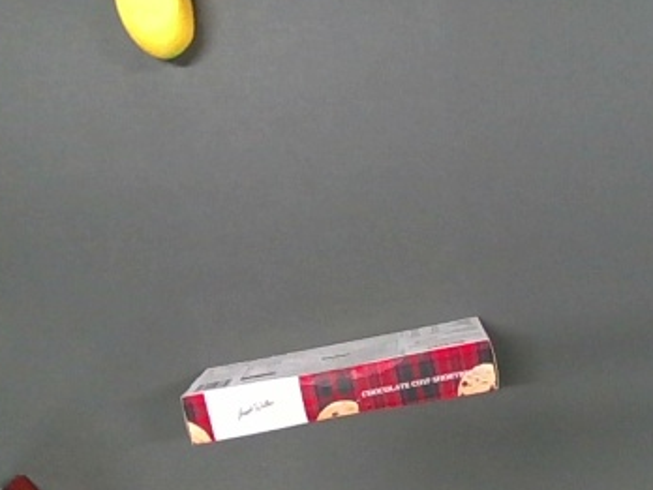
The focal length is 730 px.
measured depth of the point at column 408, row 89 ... 58.7 centimeters
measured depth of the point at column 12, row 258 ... 63.2 centimeters
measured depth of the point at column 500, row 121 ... 58.4 centimeters
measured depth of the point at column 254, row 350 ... 62.6 centimeters
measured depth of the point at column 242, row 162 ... 60.6 centimeters
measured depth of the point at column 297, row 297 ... 61.8 centimeters
